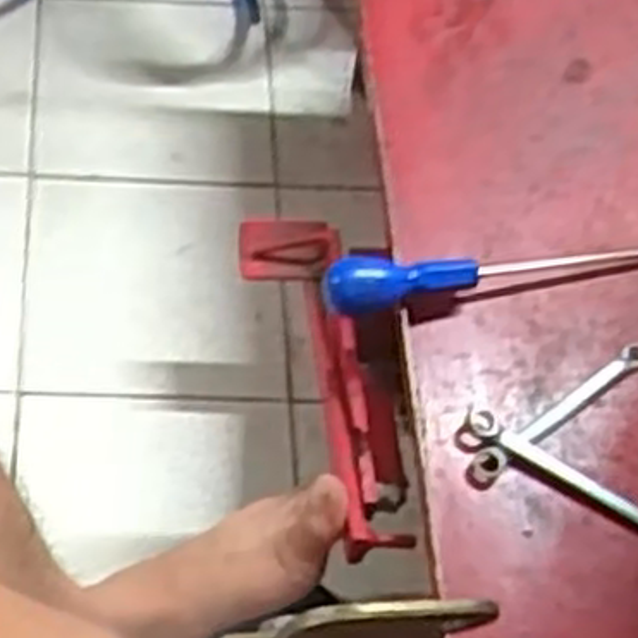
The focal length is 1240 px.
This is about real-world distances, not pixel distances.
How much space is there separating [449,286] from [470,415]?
7.6 centimetres

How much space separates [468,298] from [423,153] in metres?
0.109

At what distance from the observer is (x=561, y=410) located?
71.9 cm

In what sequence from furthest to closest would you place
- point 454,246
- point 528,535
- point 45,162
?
point 45,162 > point 454,246 > point 528,535

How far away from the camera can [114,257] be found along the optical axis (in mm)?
945

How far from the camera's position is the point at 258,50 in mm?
1042

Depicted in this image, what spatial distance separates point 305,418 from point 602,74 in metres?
0.302

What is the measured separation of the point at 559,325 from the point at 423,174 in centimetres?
13.0

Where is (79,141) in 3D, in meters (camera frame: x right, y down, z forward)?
(-0.191, -0.142, 0.984)

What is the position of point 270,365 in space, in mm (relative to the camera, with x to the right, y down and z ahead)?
(-36, 34, 911)

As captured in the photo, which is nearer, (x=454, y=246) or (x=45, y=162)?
(x=454, y=246)

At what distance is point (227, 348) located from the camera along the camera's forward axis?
916mm

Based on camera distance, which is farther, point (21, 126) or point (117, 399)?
point (21, 126)

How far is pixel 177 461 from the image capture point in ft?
2.837

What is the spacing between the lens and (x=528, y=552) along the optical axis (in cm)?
67.4

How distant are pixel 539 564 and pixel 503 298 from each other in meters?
0.165

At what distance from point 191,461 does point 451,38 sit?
336 millimetres

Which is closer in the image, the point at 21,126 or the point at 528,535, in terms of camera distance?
the point at 528,535

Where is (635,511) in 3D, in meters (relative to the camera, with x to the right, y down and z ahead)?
(0.170, 0.105, 0.696)

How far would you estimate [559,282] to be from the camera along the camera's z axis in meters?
0.762

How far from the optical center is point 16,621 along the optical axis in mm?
232

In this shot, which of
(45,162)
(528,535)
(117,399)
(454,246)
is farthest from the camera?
(45,162)

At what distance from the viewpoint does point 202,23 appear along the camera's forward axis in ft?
3.467
